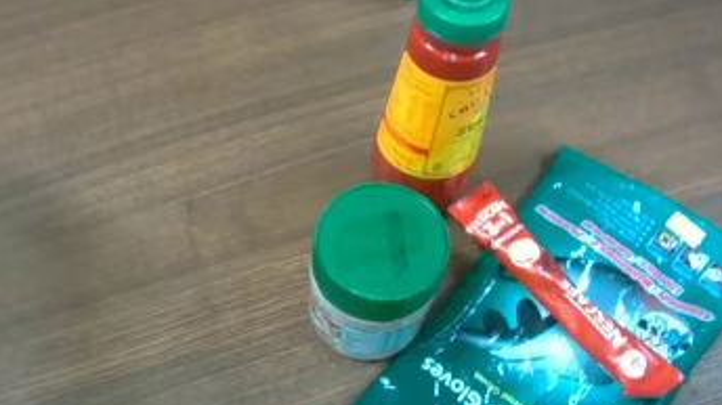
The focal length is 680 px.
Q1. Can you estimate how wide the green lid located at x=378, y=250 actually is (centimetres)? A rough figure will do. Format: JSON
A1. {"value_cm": 6}

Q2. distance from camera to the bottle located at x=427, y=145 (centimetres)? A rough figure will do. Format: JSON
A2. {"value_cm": 37}

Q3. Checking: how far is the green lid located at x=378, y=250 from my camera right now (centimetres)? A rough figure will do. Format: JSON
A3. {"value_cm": 32}

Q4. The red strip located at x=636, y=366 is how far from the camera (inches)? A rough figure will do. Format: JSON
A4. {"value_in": 15}

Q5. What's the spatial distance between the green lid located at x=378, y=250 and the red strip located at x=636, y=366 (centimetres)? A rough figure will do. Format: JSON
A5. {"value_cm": 17}

